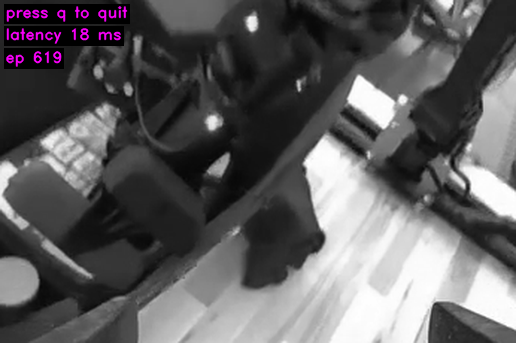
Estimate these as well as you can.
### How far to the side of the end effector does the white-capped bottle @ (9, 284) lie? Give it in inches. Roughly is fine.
8 inches to the left

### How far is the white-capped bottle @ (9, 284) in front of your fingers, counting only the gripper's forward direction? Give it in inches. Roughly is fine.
11 inches

